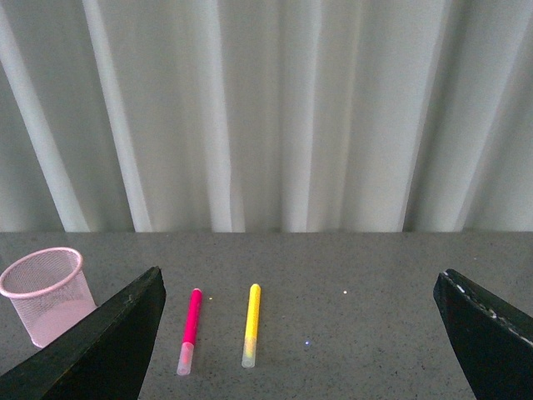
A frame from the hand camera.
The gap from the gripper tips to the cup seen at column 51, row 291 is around 37.3 centimeters.
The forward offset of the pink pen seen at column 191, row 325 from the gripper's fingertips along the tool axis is 21.7 centimeters.
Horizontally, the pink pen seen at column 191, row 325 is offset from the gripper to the left.
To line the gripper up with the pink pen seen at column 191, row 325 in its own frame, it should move 10.6 centimeters left and 28.3 centimeters down.
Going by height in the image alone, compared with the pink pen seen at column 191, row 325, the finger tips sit higher.
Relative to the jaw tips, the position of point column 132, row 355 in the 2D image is lower.
